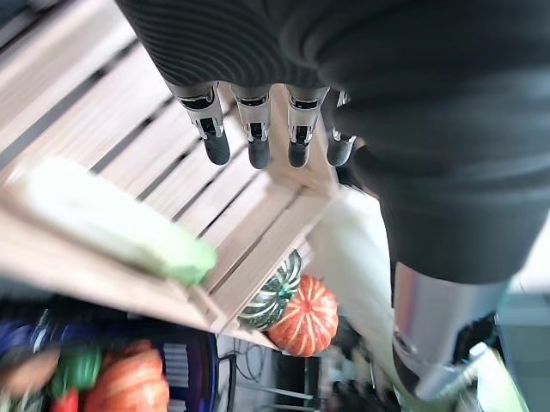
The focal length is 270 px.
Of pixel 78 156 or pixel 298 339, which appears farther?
pixel 298 339

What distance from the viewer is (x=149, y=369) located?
524 mm

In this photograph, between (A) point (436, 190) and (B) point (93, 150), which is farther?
(B) point (93, 150)

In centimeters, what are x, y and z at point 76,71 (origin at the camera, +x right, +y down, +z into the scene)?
(-23.4, -17.3, 30.8)

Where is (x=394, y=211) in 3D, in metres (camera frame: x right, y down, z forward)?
(0.030, -0.003, 0.072)

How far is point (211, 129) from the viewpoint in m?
0.152

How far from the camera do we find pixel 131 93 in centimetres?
35.8

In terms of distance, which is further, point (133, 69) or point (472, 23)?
point (133, 69)

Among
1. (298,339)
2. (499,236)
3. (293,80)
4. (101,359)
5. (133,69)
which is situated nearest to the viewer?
(499,236)

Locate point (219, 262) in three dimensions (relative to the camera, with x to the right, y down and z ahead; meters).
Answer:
(-0.128, 0.082, 0.560)

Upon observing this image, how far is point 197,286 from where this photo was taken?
1.578 feet

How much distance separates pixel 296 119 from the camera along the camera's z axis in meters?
0.155

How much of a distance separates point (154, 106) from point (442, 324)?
1.387 ft

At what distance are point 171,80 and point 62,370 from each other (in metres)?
0.564

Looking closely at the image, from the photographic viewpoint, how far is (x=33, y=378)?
0.390 m

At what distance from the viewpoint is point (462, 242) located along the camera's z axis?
6.7 centimetres

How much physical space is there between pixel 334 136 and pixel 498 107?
0.118 metres

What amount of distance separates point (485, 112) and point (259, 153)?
14.8 cm

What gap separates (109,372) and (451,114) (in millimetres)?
645

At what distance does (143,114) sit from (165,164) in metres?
0.079

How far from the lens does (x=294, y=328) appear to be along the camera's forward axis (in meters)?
0.738

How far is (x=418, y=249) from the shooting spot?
75 millimetres

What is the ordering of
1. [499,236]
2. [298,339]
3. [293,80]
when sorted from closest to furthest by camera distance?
[499,236], [293,80], [298,339]
